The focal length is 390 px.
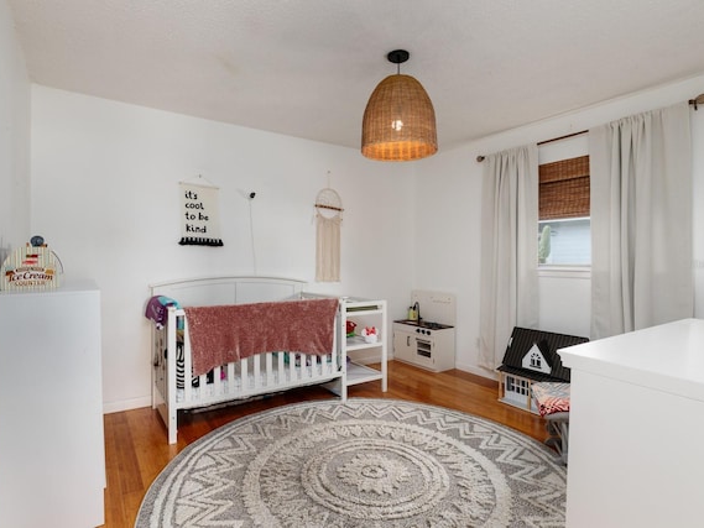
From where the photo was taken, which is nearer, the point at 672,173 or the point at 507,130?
the point at 672,173

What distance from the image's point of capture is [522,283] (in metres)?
3.33

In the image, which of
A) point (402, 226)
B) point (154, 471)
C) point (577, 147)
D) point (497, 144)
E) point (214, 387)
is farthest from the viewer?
point (402, 226)

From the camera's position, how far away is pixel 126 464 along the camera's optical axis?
6.90 ft

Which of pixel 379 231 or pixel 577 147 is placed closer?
pixel 577 147

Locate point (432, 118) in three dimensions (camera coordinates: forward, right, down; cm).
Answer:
(185, 38, -70)

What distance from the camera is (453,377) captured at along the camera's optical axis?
373cm

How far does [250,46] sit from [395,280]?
9.46ft

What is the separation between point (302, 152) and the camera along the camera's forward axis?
3.76 meters

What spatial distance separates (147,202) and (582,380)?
3.06 m

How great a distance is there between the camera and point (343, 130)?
3.52m

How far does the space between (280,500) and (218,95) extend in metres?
2.58

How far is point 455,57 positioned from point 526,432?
2.37 m

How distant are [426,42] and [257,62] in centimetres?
98

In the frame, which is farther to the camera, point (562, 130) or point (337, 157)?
point (337, 157)

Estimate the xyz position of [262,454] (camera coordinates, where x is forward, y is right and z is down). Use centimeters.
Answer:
(219, -51, 109)

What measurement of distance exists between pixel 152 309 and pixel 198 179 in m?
1.13

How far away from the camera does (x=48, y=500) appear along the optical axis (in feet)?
5.02

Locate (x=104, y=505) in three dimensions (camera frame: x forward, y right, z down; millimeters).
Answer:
(1736, -1132, 1102)

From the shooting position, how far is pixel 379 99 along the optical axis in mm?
1829

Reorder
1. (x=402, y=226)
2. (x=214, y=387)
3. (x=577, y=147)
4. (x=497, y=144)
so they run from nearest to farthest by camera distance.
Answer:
(x=214, y=387) < (x=577, y=147) < (x=497, y=144) < (x=402, y=226)

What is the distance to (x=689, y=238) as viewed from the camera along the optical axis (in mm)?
2480

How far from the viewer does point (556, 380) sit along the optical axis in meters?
2.88
